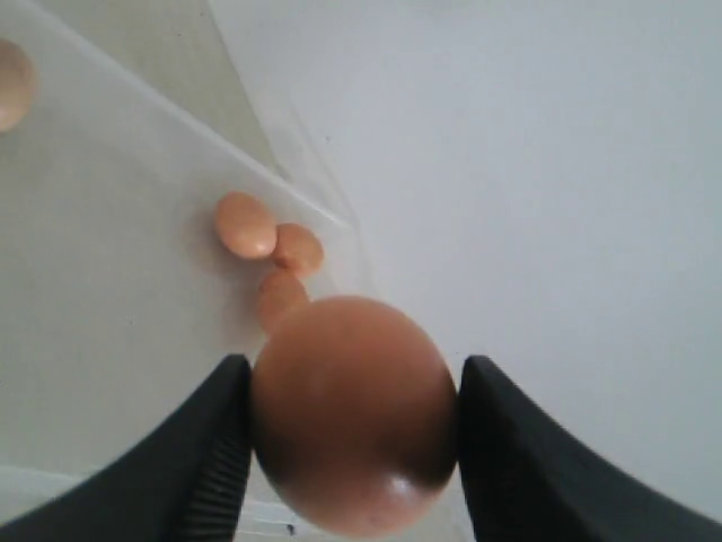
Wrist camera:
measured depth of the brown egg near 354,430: 97 mm
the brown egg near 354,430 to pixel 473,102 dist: 375 mm
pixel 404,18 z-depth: 440 mm
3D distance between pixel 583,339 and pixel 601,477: 388 mm
